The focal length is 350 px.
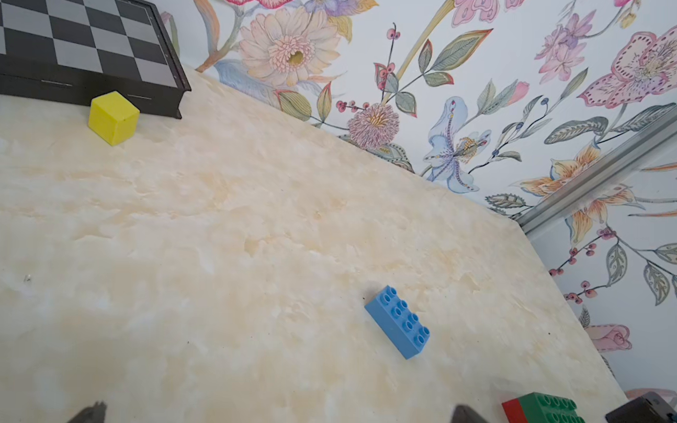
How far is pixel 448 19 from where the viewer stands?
0.53 meters

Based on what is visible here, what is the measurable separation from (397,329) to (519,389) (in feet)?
0.66

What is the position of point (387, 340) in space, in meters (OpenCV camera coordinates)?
(0.047, 0.124, 0.368)

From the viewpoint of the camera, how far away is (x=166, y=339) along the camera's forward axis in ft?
0.75

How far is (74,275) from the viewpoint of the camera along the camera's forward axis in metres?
0.21

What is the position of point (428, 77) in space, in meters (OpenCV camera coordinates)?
(0.130, -0.191, 0.583)

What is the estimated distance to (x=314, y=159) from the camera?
0.50 m

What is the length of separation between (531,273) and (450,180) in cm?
21.2

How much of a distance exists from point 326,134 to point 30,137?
1.305ft

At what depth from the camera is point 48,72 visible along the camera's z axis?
0.27 metres

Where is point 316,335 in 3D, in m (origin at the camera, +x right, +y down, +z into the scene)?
(-0.022, 0.106, 0.315)

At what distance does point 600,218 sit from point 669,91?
22.3cm

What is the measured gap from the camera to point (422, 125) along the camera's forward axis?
645 mm

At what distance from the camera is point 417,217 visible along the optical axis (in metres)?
0.58

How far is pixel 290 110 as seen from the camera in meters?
0.57

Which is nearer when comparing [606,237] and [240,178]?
[240,178]

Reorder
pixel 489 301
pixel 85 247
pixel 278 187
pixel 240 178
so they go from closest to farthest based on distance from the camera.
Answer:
pixel 85 247, pixel 240 178, pixel 278 187, pixel 489 301

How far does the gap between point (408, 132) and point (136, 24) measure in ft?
1.46

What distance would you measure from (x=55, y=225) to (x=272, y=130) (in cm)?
30.3

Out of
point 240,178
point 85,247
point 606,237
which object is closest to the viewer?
point 85,247

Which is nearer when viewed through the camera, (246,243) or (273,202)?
(246,243)

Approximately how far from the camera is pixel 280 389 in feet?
0.86

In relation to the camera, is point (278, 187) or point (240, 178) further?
point (278, 187)
